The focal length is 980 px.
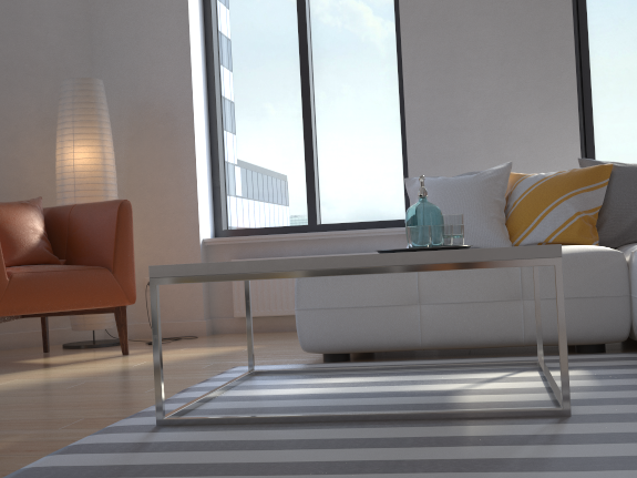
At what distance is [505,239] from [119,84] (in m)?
2.83

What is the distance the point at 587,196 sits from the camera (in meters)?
4.52

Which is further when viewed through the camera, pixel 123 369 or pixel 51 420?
pixel 123 369

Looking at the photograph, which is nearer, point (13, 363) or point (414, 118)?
point (13, 363)

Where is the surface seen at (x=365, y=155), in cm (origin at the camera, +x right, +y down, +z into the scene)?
(30, -54, 636)

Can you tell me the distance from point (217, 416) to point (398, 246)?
11.0 feet

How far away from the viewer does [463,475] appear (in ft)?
6.17

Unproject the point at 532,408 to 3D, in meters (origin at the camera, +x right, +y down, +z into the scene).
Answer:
(0.55, 0.43, 2.51)

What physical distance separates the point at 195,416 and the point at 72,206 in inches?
107

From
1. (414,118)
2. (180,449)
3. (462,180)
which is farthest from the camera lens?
(414,118)

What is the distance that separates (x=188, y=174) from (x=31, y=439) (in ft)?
11.7

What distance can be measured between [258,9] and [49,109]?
152cm

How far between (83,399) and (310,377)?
801mm

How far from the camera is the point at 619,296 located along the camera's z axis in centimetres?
387

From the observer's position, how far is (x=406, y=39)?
19.2ft

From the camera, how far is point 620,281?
3869 mm

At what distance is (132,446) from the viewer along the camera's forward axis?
2364 mm

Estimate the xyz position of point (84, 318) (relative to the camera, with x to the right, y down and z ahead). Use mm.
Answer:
(-1333, 455, 5598)

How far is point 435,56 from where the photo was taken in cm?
583

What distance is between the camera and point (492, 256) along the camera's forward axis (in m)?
2.51

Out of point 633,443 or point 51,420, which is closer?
point 633,443

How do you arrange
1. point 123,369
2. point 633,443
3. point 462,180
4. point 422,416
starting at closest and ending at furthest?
1. point 633,443
2. point 422,416
3. point 123,369
4. point 462,180

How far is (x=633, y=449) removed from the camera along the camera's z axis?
2.04 meters
